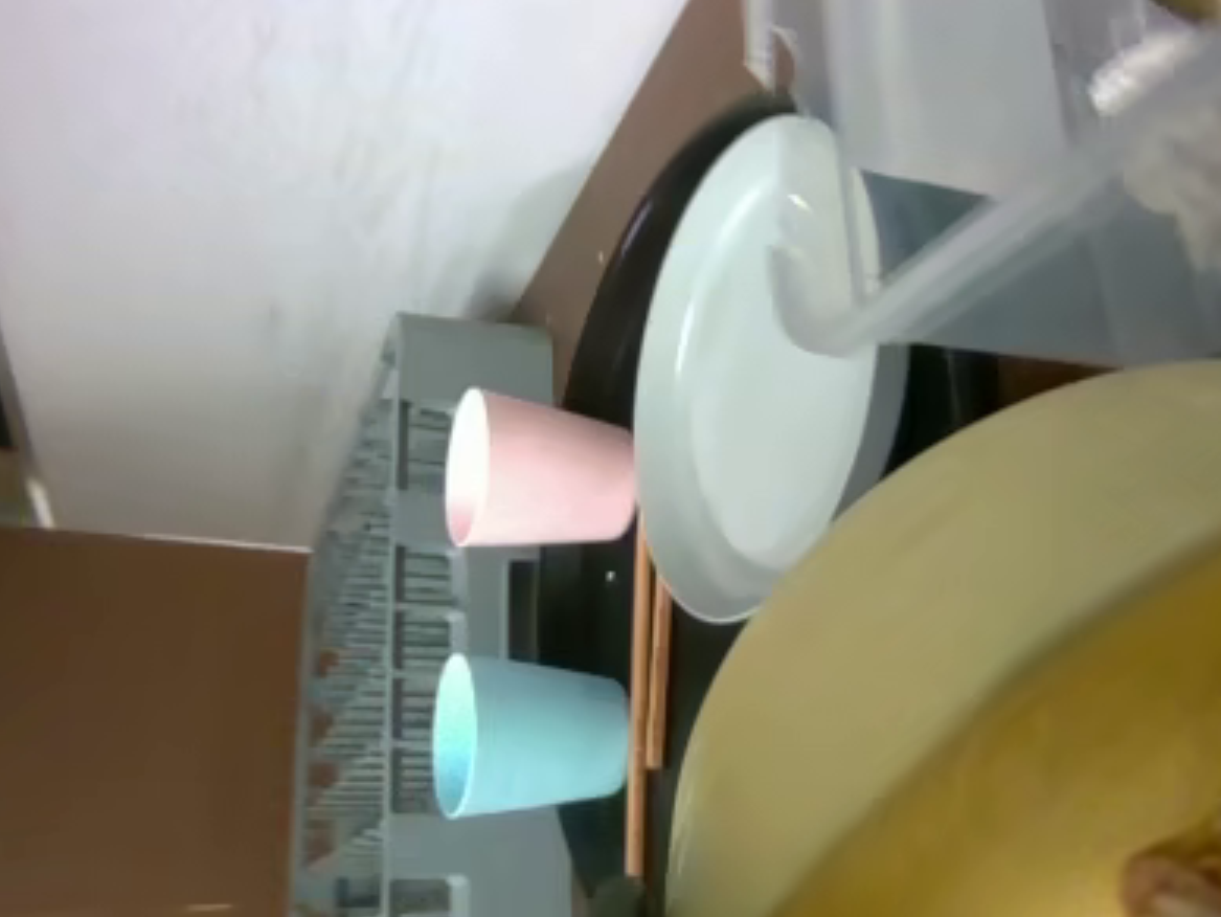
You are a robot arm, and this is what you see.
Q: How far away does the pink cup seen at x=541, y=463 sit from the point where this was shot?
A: 47.8 cm
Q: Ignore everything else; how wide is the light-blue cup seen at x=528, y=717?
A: 6.4 cm
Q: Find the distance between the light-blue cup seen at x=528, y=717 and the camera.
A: 45.9 cm
